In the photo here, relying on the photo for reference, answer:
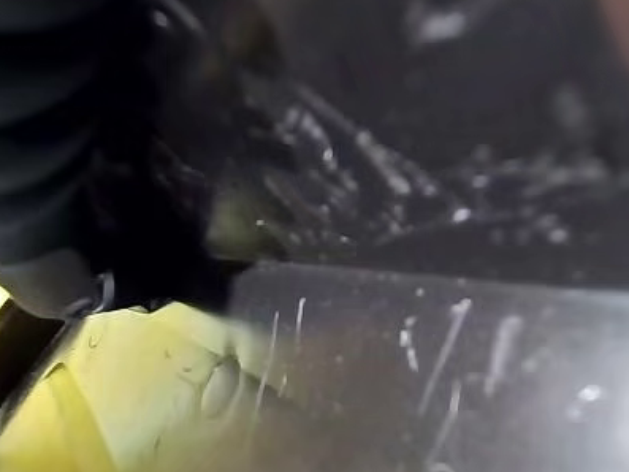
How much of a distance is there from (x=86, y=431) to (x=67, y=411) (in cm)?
1.6

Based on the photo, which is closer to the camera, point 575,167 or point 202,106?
point 575,167

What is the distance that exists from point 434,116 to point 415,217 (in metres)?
0.014

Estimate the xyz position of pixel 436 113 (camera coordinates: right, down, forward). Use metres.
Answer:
(0.012, -0.012, 0.052)

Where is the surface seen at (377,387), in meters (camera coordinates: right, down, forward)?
(0.008, 0.020, 0.063)

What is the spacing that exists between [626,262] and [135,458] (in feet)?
0.289

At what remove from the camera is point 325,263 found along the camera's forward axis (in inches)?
3.11

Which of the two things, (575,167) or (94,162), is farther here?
(94,162)

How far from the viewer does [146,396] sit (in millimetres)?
101

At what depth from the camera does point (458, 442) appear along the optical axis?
0.168 ft

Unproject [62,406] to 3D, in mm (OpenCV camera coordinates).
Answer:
(-65, 44, 125)

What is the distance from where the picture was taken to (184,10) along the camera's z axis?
0.060m

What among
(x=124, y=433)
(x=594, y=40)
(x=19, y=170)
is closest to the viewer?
(x=594, y=40)

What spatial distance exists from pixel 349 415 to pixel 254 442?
1.9 cm

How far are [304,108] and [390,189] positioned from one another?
1.4cm

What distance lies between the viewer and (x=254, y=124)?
0.067m

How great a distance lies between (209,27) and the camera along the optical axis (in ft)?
0.197

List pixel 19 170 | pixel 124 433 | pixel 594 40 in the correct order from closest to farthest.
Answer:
pixel 594 40 < pixel 19 170 < pixel 124 433

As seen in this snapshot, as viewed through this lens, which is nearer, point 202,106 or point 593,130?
point 593,130

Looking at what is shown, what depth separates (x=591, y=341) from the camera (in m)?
0.045

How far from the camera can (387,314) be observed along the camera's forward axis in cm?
6.6

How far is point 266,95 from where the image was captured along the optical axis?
0.063 m

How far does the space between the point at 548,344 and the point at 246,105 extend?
0.045 metres
